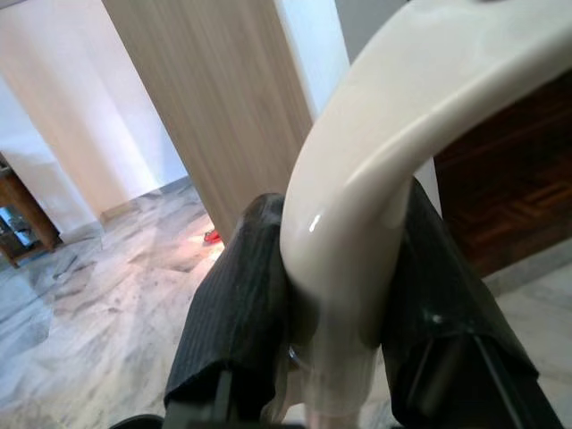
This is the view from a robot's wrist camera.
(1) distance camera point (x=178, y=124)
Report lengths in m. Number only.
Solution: 1.031
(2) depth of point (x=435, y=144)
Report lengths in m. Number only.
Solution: 0.078
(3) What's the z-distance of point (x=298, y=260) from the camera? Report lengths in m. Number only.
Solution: 0.063
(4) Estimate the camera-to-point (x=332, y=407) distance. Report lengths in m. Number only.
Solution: 0.092
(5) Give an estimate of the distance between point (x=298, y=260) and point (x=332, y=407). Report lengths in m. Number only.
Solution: 0.052
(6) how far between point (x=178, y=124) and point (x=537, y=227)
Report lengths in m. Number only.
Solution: 0.987
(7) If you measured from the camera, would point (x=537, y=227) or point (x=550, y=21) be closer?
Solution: point (x=550, y=21)
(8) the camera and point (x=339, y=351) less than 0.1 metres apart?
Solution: yes
